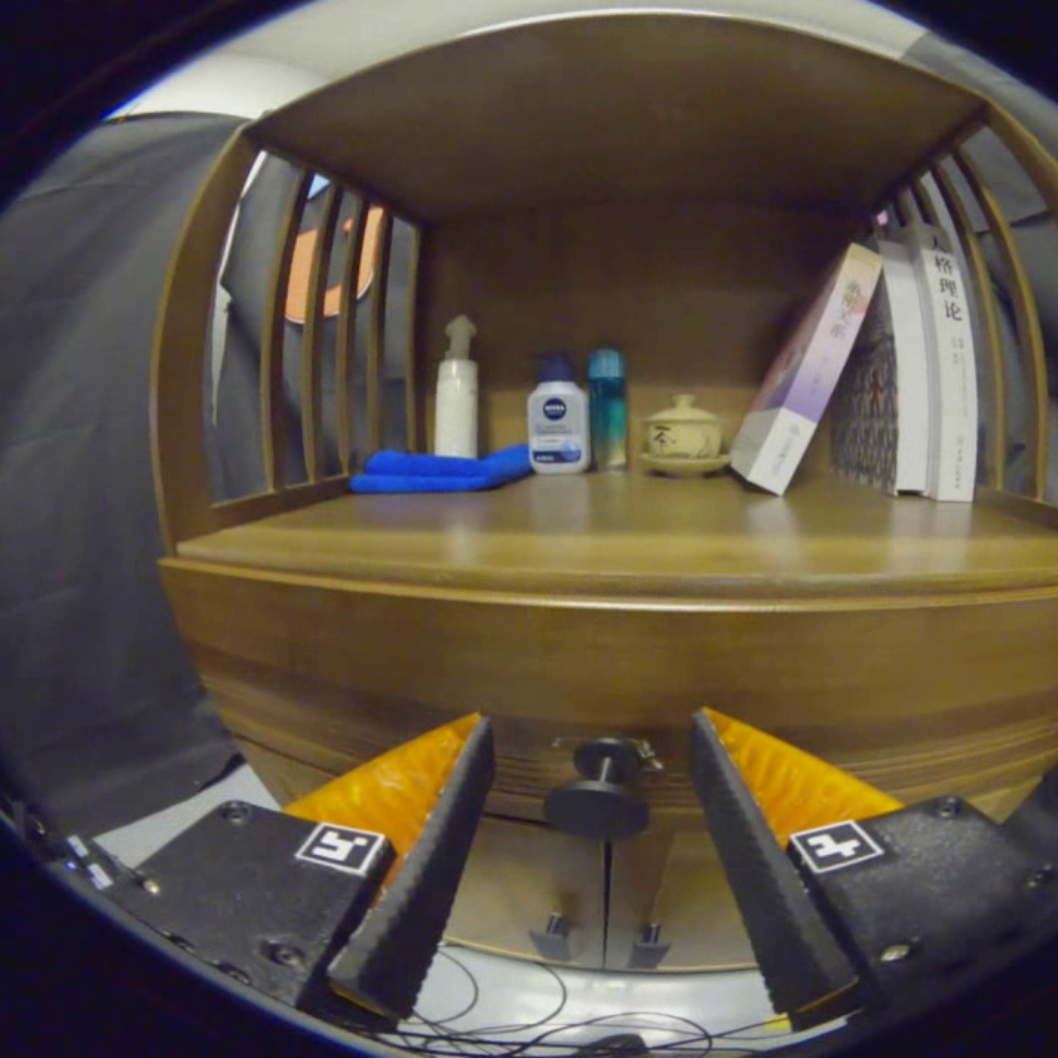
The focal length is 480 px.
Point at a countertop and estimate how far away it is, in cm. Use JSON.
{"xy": [661, 546], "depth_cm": 19.4}
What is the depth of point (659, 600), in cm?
15.4
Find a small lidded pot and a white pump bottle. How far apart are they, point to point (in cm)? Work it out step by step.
Small lidded pot: at (683, 434), depth ≈ 40.6 cm
White pump bottle: at (456, 391), depth ≈ 45.9 cm
Difference in the image plane ≈ 23.2 cm
Depth difference = 45.9 - 40.6 = 5.3 cm
Total distance = sqrt(difference in the image plane^2 + depth difference^2) = sqrt(23.2^2 + 5.3^2) = 23.8 cm
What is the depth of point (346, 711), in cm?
18.2
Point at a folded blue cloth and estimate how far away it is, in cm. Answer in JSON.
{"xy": [438, 469], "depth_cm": 37.5}
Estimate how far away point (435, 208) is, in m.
0.395
